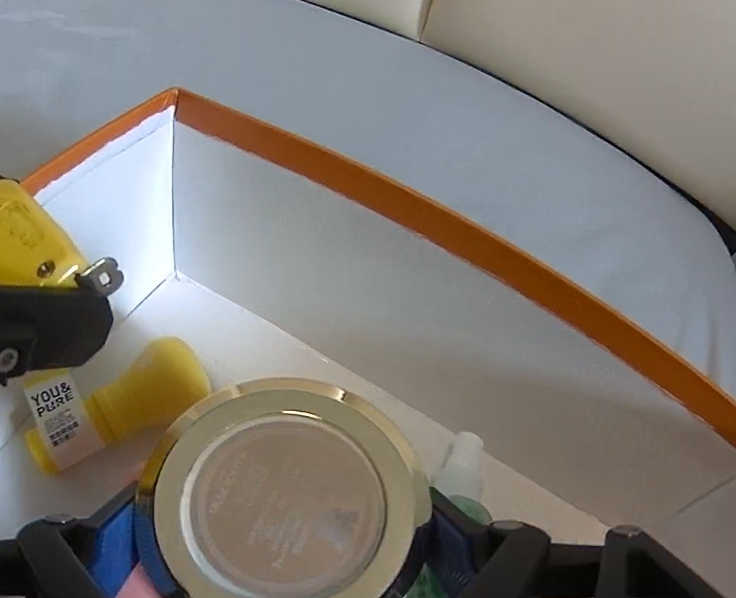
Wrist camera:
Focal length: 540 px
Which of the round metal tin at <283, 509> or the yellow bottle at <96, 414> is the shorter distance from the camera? Weighing the round metal tin at <283, 509> against the yellow bottle at <96, 414> for camera distance, the nearer is the round metal tin.
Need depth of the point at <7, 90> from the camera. Along the camera's viewing axis, the point at <7, 90> is 356 mm out.
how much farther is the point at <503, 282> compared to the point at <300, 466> The distance from the camera to the point at <503, 282> exceeds that to the point at <300, 466> by 80 mm.
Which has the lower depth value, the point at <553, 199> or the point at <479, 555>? Between the point at <553, 199> and the point at <479, 555>, the one more in the foreground is the point at <479, 555>.
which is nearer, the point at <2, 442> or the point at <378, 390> Of the point at <2, 442> and the point at <378, 390>, the one in front from the camera's view is the point at <2, 442>.
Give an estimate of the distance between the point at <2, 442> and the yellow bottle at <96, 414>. The vector from the point at <2, 442> to the yellow bottle at <96, 414> has a length of 51 mm.
